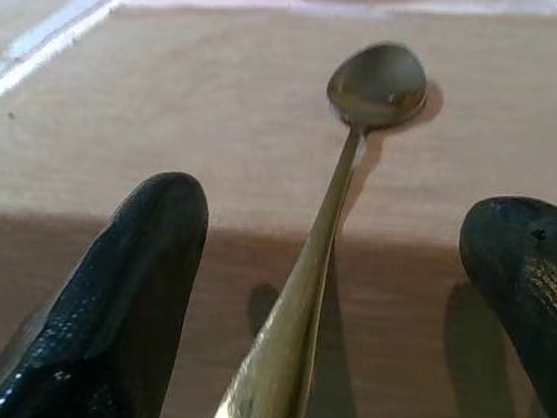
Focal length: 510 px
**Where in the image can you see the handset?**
I'd need a view that shows the handset, and this one doesn't.

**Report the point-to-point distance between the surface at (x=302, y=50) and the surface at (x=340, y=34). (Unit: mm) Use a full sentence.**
The segment joining the surface at (x=302, y=50) and the surface at (x=340, y=34) has a length of 35 mm.

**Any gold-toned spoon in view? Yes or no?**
yes

